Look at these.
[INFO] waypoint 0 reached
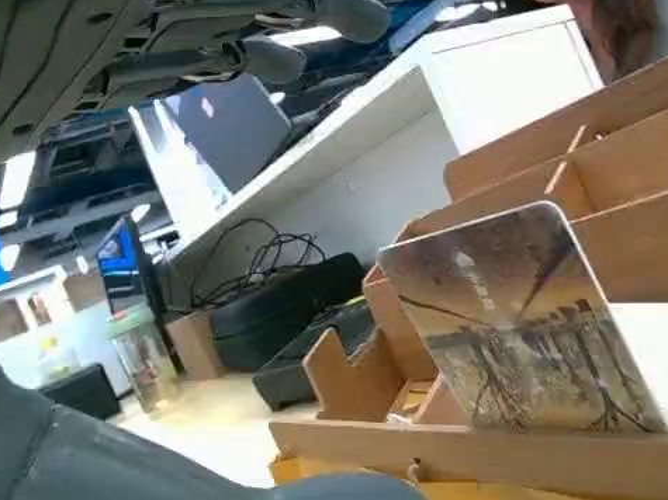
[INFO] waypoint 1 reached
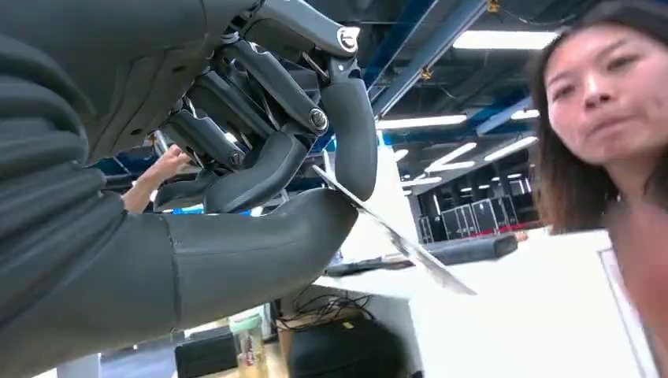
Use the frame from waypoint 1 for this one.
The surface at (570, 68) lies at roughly 14.8 in from the camera.
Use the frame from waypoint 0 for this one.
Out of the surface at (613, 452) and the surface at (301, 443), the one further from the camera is the surface at (301, 443).
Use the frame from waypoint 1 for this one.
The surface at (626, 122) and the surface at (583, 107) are 1.7 in apart.
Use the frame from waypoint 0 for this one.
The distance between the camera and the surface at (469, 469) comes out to 5.8 in.
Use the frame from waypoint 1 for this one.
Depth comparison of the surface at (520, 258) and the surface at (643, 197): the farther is the surface at (643, 197).
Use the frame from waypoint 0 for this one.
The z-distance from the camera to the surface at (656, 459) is 4.0 in.
